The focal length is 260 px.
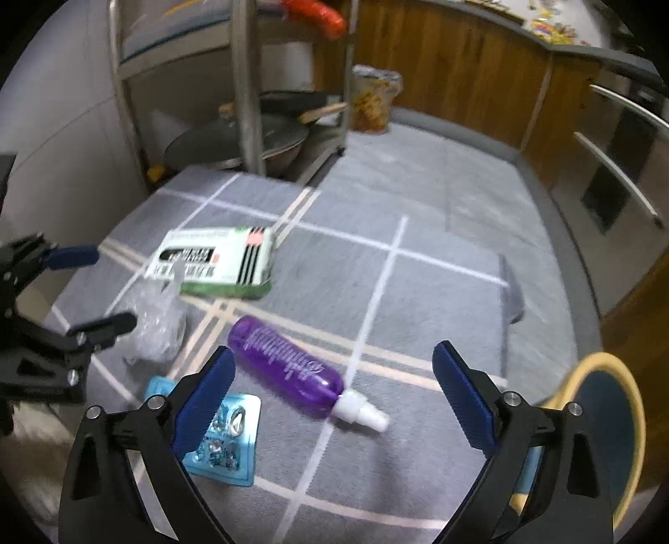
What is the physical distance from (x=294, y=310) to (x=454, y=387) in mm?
158

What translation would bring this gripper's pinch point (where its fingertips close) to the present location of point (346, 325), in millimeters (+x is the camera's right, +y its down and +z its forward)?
(8, 4, 84)

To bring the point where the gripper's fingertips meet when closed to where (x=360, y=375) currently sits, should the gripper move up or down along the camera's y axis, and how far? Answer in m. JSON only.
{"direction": "down", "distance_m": 0.039}

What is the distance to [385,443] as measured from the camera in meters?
0.152

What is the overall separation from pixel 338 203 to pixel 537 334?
0.551 m

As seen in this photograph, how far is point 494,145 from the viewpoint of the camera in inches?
41.80

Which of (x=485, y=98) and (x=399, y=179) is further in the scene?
(x=485, y=98)

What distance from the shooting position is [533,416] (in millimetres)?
52

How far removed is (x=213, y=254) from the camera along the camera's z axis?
22.8 cm

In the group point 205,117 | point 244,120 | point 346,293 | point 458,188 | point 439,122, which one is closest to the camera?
point 346,293

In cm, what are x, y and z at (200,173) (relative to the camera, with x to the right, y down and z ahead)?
(-21.9, -16.8, 35.2)

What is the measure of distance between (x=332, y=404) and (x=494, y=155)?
148.7 cm

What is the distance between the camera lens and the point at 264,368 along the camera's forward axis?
0.530 ft

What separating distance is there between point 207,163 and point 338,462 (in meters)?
0.456

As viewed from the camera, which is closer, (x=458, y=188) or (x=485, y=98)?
(x=458, y=188)

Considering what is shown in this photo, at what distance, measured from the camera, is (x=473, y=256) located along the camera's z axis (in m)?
0.269

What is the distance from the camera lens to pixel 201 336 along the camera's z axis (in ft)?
0.642

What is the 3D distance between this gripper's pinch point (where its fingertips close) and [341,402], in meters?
0.047

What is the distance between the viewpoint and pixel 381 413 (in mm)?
152

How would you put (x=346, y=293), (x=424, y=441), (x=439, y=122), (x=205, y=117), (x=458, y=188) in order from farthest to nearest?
(x=439, y=122), (x=458, y=188), (x=205, y=117), (x=346, y=293), (x=424, y=441)

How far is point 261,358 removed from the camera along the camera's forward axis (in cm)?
16.2

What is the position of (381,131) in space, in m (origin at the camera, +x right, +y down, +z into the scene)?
(0.211, -0.672, 1.043)

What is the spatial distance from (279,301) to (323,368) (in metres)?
0.084

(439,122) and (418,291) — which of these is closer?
(418,291)

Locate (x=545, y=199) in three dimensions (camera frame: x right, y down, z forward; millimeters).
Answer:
(852, -315, 756)

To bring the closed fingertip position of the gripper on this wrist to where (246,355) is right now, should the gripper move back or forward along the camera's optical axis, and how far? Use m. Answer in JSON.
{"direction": "forward", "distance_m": 0.037}

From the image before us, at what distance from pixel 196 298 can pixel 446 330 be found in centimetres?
23.1
